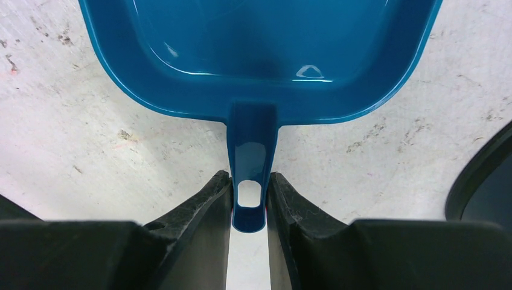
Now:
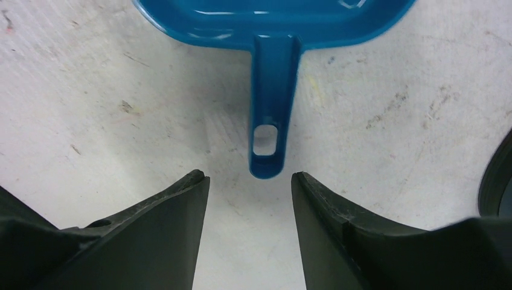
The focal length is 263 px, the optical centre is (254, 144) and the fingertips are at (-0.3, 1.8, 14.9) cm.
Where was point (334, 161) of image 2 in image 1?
[316, 178]
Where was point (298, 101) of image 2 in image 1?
[285, 131]
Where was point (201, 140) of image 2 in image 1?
[194, 162]
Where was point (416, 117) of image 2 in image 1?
[392, 143]
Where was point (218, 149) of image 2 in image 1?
[211, 169]
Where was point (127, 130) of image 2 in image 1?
[126, 154]
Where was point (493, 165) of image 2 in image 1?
[460, 181]
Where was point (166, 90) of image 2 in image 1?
[162, 122]
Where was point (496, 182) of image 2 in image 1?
[462, 194]
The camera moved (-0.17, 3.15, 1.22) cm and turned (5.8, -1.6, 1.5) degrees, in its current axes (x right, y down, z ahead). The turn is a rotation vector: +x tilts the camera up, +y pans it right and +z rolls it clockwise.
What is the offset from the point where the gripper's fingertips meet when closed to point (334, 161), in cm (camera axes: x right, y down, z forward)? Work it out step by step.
In image 1: (316, 178)
Lens distortion: small
Corrected for the turn = (316, 178) rotated by (-5.8, 1.6, -1.5) degrees = (326, 204)
Shift in y = 204 - 161 = 43 px
Pixels from centre = 204 - 144 = 60 px
Depth = (focal length * move down - pixels from centre * move ahead) / shift = (263 * 3.15 - 60 * 1.22) / 43 = (828.45 - 73.2) / 43 = 755.25 / 43 = 17.6 cm
Right of the camera = (x - centre x) * depth / focal length = (334 - 254) * 17.6 / 263 = 5.4 cm
Down from the camera = (y - centre y) * depth / focal length = (161 - 144) * 17.6 / 263 = 1.1 cm
From the fingertips = (right, down, depth) - fingertips = (5.4, 1.1, 17.6) - (-0.3, 1.8, 14.9) = (5.7, -0.7, 2.7) cm
If I closed now, would that point be between the fingertips? no
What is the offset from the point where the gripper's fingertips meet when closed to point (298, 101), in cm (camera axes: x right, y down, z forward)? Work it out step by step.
In image 1: (285, 131)
Lens distortion: small
Corrected for the turn = (285, 131) rotated by (-5.8, 1.6, -1.5) degrees = (292, 157)
Shift in y = 157 - 101 = 56 px
Pixels from centre = 157 - 144 = 13 px
Depth = (focal length * move down - pixels from centre * move ahead) / shift = (263 * 3.15 - 13 * 1.22) / 56 = (828.45 - 15.86) / 56 = 812.59 / 56 = 14.5 cm
Right of the camera = (x - centre x) * depth / focal length = (298 - 254) * 14.5 / 263 = 2.4 cm
Down from the camera = (y - centre y) * depth / focal length = (101 - 144) * 14.5 / 263 = -2.4 cm
From the fingertips = (right, down, depth) - fingertips = (2.4, -2.4, 14.5) - (-0.3, 1.8, 14.9) = (2.7, -4.2, -0.4) cm
If I closed now, would that point be between the fingertips? no
